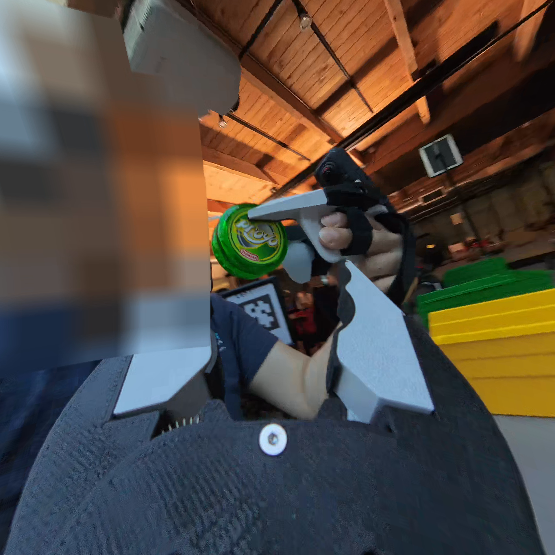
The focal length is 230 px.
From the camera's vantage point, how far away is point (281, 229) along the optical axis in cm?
18.7

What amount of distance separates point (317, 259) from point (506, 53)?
5831 millimetres

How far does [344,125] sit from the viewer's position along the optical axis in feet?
12.783

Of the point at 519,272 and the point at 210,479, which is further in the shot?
the point at 519,272

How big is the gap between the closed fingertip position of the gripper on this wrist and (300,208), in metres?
0.050

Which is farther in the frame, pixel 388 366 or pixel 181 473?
pixel 388 366

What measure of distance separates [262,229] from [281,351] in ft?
1.013

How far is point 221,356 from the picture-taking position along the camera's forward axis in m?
0.400

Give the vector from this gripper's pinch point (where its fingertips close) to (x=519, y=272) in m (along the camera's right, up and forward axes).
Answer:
(0.732, 0.003, 0.551)

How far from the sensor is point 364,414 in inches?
2.60

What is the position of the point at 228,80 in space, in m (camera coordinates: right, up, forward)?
(-0.345, 1.394, 1.650)

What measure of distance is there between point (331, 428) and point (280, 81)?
3584 mm

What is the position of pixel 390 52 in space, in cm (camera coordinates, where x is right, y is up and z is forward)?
(138.3, 276.7, 285.9)

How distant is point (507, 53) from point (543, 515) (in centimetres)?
588.8

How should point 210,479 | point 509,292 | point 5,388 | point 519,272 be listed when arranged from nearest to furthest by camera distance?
1. point 210,479
2. point 5,388
3. point 509,292
4. point 519,272

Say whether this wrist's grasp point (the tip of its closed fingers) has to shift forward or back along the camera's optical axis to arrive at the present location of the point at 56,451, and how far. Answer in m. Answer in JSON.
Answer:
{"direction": "back", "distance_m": 0.101}

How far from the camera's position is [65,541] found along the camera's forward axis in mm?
38

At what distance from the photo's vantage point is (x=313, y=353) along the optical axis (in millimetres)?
2981

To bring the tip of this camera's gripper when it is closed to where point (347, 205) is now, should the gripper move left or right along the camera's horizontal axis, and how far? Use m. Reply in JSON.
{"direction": "right", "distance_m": 0.063}

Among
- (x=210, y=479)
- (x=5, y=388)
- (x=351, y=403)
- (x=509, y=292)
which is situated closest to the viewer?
(x=210, y=479)

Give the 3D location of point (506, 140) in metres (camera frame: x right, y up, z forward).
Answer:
(4.579, 2.733, 4.660)

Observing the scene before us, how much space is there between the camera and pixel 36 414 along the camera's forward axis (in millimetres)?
245

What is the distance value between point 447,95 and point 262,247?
5744mm

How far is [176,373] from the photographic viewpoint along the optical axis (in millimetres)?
68

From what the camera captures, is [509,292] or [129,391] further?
[509,292]

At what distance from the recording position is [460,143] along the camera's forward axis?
3.988 metres

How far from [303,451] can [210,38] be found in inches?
82.70
